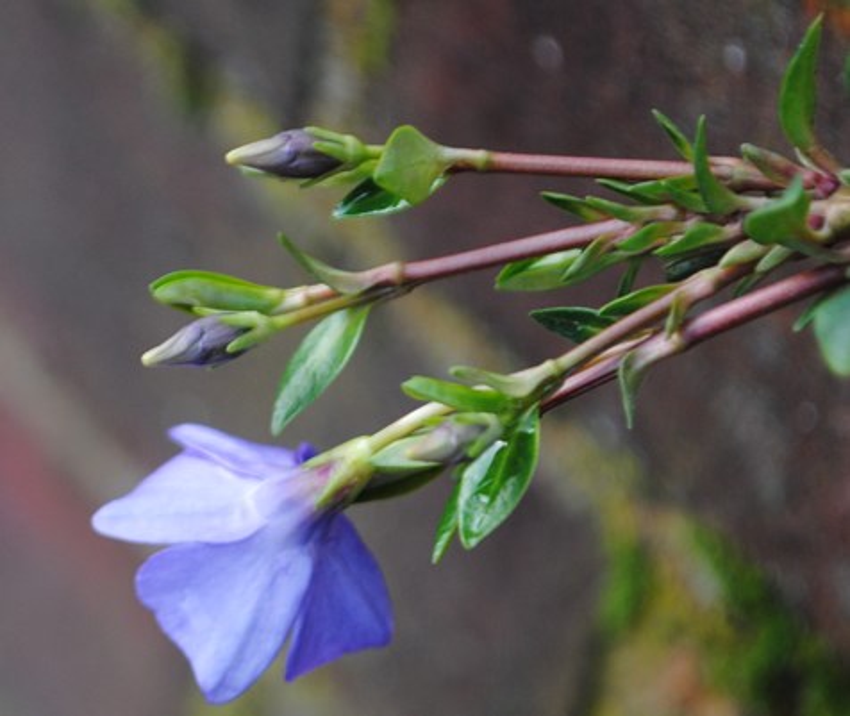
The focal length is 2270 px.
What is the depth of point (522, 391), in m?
0.205
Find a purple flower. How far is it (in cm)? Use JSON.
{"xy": [250, 561], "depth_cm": 21.0}
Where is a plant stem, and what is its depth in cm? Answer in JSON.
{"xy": [609, 168], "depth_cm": 21.2}
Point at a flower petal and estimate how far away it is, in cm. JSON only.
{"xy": [227, 606], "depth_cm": 20.7}
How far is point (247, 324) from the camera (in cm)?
21.6
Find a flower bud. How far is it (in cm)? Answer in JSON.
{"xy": [284, 156], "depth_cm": 21.6}
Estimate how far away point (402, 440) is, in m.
0.208
